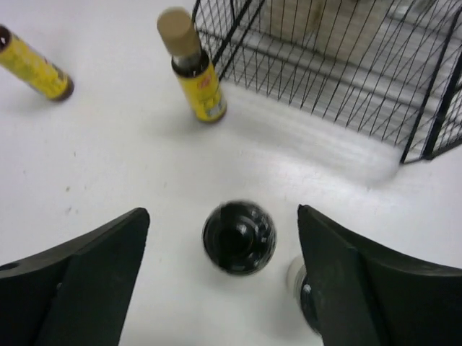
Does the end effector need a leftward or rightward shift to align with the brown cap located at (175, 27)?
left
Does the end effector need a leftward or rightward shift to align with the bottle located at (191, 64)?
left
